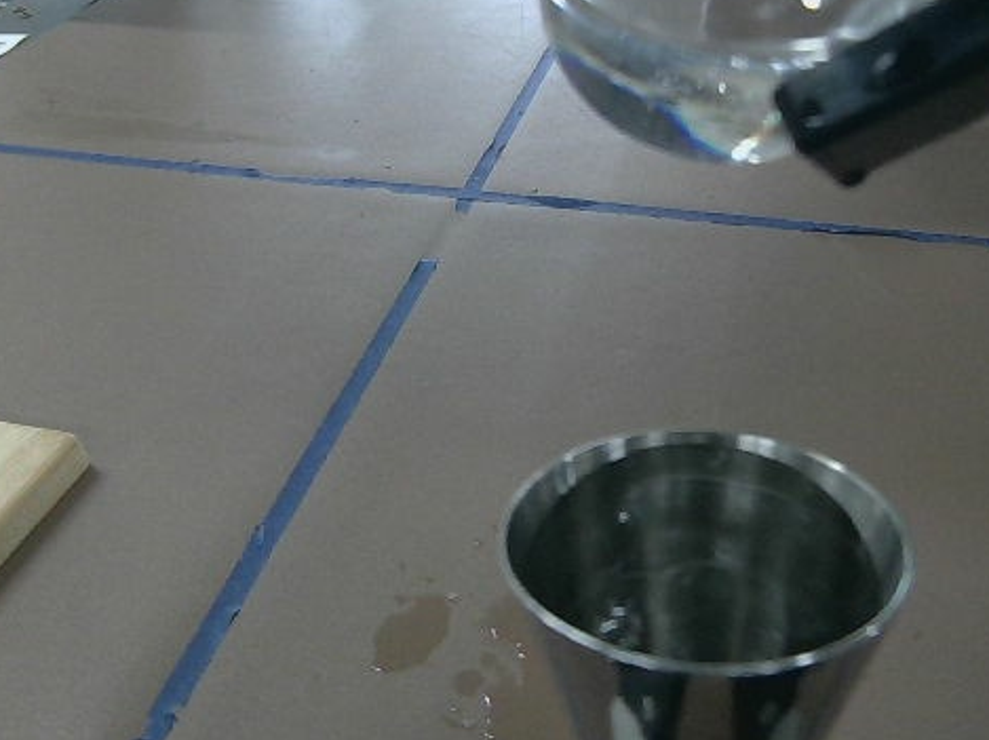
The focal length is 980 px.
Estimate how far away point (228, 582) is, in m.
0.352
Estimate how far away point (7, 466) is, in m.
0.372
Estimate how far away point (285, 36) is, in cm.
76.8
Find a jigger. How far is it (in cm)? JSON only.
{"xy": [713, 580], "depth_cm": 13.3}
